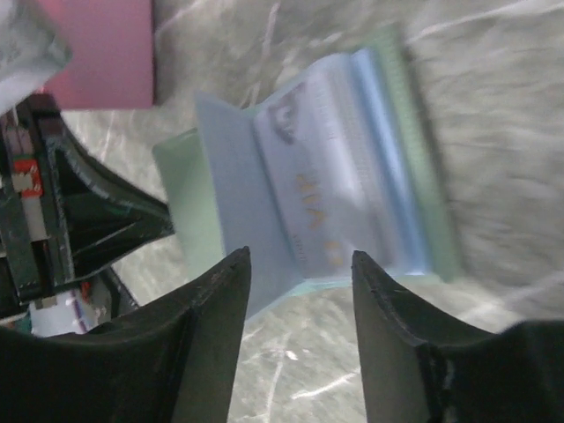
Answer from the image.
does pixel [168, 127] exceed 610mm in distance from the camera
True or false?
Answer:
false
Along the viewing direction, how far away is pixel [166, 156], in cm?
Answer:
The camera is 23cm from pixel [166, 156].
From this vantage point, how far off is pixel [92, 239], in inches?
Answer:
Roughly 10in.
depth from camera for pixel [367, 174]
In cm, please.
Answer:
Maybe 15cm.
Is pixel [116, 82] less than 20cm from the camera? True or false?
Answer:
false
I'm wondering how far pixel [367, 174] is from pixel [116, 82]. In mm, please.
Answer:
Just about 201mm.
